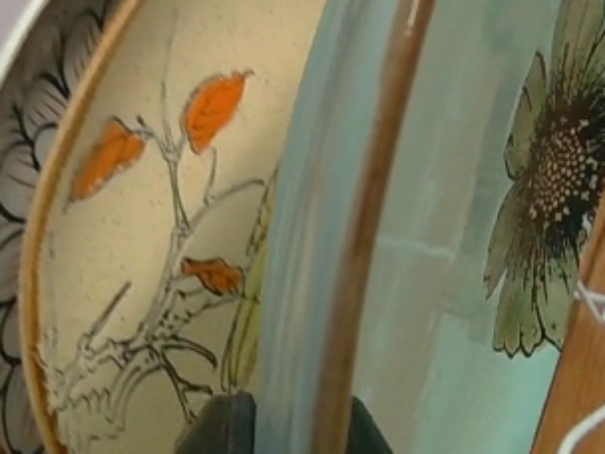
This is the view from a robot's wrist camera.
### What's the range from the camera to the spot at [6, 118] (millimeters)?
159 mm.

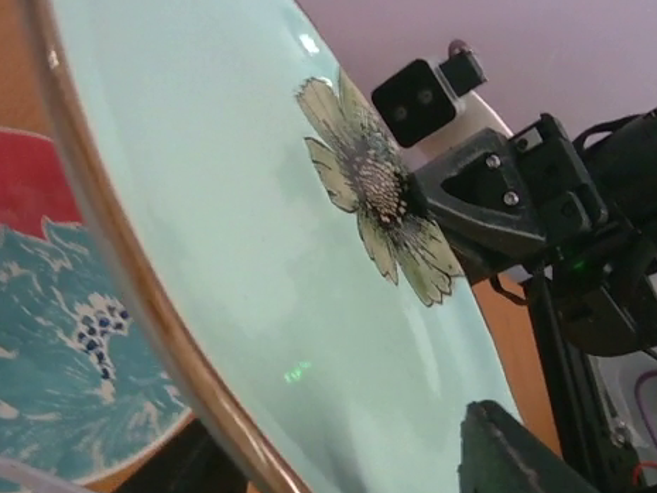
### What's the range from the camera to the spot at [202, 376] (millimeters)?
66 mm.

